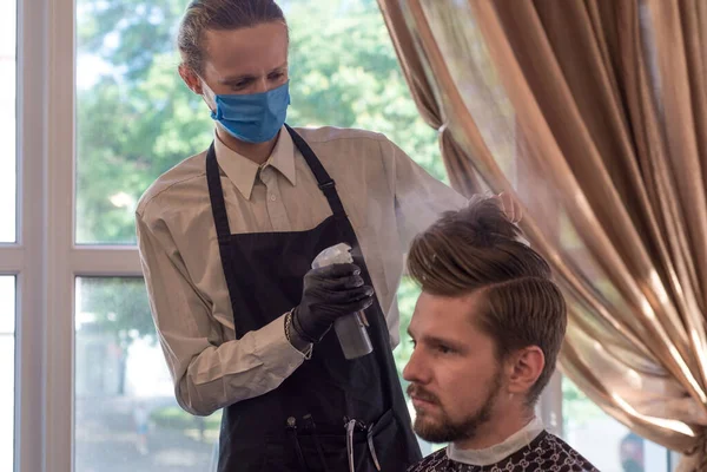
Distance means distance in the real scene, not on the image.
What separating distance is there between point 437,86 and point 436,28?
0.17 meters

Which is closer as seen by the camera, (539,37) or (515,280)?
(515,280)

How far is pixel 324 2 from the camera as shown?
286 centimetres

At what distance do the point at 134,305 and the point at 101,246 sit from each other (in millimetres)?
213

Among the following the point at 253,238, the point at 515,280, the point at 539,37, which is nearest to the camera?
the point at 515,280

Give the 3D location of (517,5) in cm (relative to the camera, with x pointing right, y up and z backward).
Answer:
(48, 68, -259)

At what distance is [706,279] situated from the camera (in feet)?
8.54

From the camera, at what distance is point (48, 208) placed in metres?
2.75

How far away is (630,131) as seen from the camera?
8.73 ft

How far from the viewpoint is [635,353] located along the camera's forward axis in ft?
8.64

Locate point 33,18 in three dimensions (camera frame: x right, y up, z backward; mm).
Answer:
(-1002, 681, -2771)

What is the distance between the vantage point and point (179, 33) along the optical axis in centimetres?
192

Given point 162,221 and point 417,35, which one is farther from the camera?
point 417,35

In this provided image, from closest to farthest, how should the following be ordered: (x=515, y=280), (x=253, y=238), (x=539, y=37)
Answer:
(x=515, y=280), (x=253, y=238), (x=539, y=37)

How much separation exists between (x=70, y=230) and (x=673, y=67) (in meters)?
1.89

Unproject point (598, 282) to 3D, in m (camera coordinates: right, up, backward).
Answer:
(0.72, -0.14, -2.60)

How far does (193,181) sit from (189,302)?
0.27 meters

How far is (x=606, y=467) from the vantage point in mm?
2922

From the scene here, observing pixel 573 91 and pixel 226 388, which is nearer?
pixel 226 388

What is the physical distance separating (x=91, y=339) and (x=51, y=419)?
0.88 ft

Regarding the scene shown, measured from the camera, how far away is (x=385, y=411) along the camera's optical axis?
1978mm

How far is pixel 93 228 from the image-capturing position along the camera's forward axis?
2.81 meters

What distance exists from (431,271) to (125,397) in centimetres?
151
